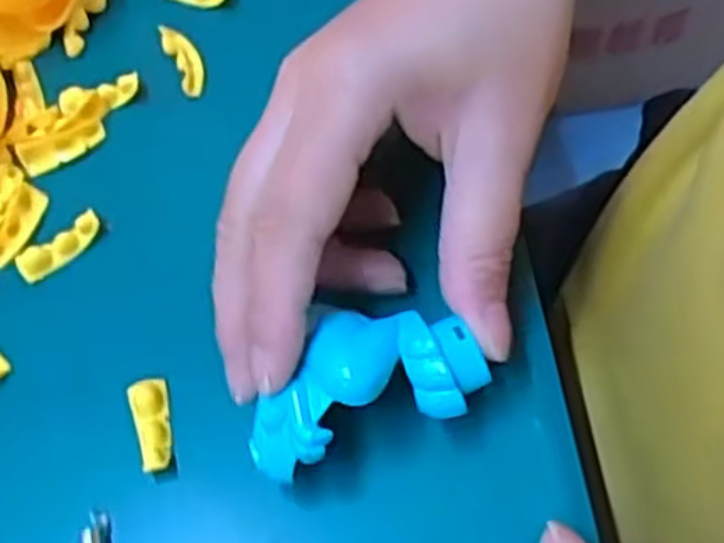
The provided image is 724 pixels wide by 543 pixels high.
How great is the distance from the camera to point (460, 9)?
0.261 m

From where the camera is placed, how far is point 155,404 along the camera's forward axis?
0.956 ft

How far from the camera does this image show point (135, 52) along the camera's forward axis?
35.5 centimetres

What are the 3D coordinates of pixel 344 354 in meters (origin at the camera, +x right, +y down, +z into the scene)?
(-0.005, 0.022, 0.258)

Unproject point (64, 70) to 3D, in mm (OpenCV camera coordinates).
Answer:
(-108, -73, 357)

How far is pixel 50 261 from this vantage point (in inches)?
12.55

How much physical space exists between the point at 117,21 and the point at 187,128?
58 millimetres

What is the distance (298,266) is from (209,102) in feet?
0.401

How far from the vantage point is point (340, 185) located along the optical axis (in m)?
0.251

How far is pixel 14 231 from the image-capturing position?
12.74 inches

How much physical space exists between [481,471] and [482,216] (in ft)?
0.244

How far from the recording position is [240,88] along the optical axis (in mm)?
352

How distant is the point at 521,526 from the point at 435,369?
5.3 centimetres

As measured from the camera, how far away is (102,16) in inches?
14.57

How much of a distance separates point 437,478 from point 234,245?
9.0 cm

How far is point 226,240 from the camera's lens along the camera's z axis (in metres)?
0.271

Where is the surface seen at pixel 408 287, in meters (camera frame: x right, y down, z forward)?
(0.014, 0.005, 0.297)

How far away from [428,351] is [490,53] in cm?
8.1
